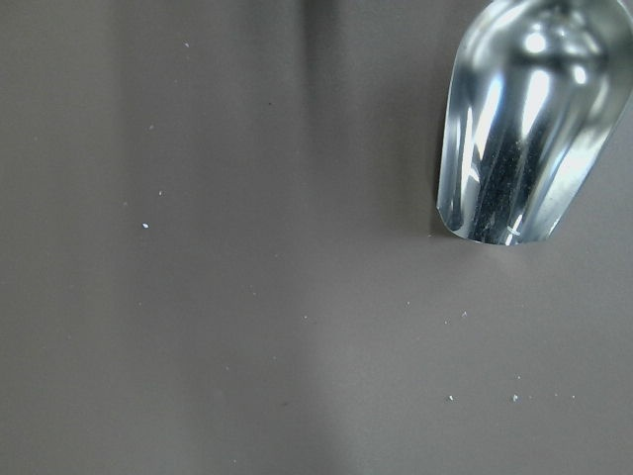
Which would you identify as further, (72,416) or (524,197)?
(72,416)

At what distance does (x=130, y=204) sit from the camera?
11.74 inches

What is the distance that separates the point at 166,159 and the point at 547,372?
0.919 feet

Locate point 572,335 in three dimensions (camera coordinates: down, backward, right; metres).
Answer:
(0.064, -0.290, 0.162)

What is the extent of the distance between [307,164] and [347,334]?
11.3cm

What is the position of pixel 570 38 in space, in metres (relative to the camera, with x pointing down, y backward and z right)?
(-0.110, -0.253, 0.140)

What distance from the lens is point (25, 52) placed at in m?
0.297

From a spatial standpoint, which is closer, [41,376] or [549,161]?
[549,161]

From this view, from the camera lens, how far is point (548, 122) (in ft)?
0.849

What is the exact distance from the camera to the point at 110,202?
0.980ft

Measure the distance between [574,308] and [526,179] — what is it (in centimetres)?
9.2

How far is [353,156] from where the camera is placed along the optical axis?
29.1 cm

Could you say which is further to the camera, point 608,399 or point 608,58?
point 608,399

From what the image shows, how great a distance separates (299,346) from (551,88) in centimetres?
21.5

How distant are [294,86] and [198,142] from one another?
7.1cm

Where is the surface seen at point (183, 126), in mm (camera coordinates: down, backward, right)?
(-71, -295, -86)

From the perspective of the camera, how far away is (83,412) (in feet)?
1.000

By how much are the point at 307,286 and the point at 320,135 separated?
98mm

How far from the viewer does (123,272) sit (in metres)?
0.300

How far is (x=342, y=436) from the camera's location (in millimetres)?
299

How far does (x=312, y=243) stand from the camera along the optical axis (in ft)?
0.966
